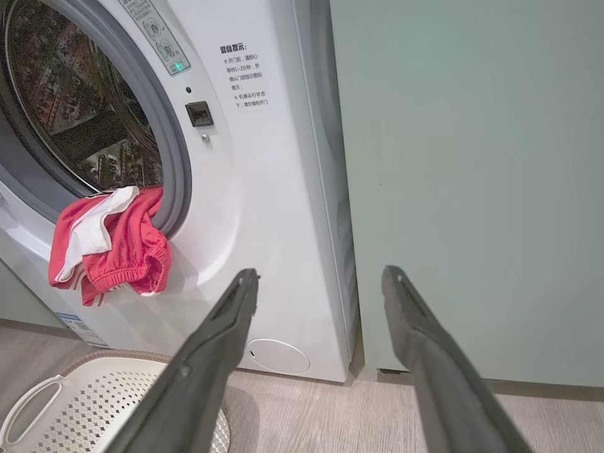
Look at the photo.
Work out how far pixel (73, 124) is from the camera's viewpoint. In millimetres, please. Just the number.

586

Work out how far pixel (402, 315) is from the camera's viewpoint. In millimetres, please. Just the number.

82

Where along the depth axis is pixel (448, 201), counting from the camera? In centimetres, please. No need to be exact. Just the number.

28

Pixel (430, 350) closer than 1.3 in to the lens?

Nope.

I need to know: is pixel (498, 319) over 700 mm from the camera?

Nope.

